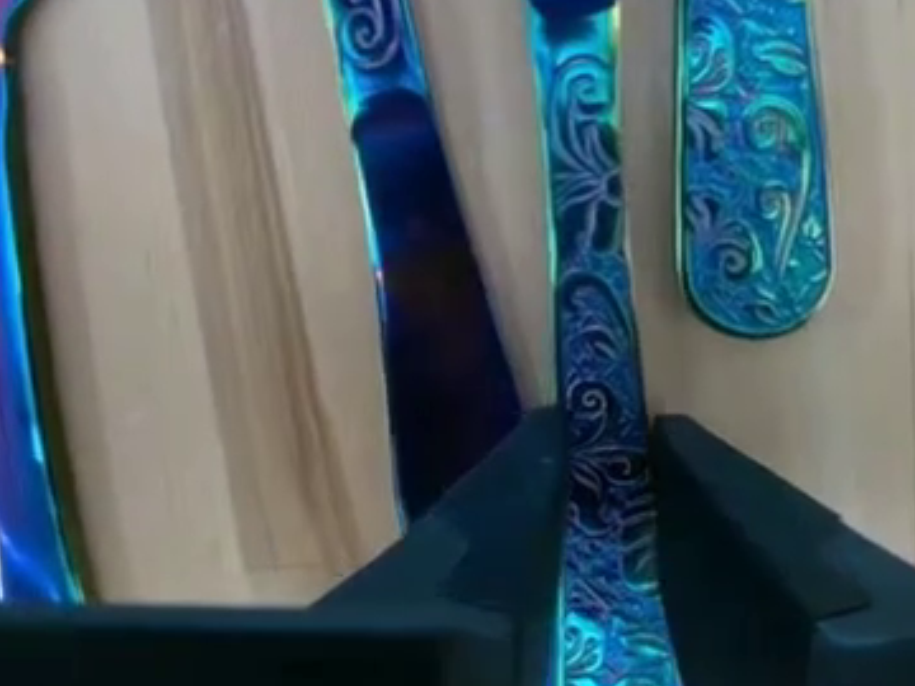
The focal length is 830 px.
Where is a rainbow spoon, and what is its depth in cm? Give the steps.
Location: (756, 201)
Edge pixels: (679, 91), (817, 91)
Apparent size = 817 - 679 = 138 px
True size ≈ 1.6 cm
Depth = focal length * true size / apparent size = 830 * 1.6 / 138 = 9.6 cm
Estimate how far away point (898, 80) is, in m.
0.097
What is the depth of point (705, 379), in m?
0.104
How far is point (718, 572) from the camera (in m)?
0.074
